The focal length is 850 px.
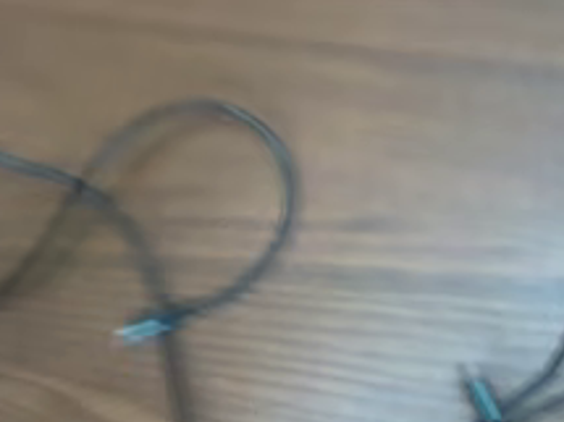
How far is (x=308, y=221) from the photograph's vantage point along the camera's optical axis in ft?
1.45

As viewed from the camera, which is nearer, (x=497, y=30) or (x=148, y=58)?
(x=497, y=30)

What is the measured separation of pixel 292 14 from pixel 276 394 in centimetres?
20.7

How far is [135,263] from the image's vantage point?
0.47 m

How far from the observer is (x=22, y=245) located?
0.49m

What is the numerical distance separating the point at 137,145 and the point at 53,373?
0.431 ft

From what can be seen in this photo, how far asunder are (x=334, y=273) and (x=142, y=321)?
10.6cm

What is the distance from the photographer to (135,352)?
454 mm

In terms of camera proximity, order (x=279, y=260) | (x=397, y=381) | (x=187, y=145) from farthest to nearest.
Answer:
(x=187, y=145) → (x=279, y=260) → (x=397, y=381)

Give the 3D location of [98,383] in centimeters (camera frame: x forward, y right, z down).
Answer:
(45.6, -9.5, 9.0)

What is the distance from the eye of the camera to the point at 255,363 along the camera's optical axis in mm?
434

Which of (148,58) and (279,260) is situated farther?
(148,58)

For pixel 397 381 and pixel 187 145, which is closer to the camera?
pixel 397 381

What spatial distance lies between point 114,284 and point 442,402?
185 mm

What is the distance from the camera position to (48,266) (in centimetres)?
48.1

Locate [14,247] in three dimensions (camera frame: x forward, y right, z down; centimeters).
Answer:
(49.0, -15.0, 2.0)

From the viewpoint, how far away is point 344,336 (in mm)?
423

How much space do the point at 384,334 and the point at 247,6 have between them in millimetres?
201

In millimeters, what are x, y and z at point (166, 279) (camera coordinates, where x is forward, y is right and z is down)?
(459, -60, 36)

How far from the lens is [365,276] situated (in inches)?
16.83

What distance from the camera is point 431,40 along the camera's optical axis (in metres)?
0.45

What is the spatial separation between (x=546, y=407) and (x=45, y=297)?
269 mm

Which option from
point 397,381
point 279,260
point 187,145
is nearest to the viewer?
point 397,381
